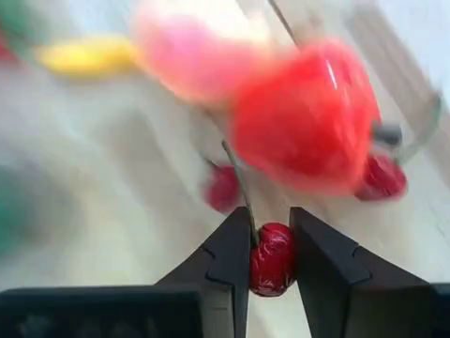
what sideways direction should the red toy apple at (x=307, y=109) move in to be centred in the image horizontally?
left
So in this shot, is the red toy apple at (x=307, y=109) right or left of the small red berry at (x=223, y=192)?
right
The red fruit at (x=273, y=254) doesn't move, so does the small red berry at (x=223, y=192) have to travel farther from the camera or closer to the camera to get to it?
closer
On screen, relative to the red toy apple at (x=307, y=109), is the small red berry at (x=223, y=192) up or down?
down
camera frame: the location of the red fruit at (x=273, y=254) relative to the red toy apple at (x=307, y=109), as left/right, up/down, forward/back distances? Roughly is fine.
left by 0.01 meters, down by 0.05 meters, back by 0.02 meters
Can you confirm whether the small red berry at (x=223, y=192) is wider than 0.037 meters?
nope
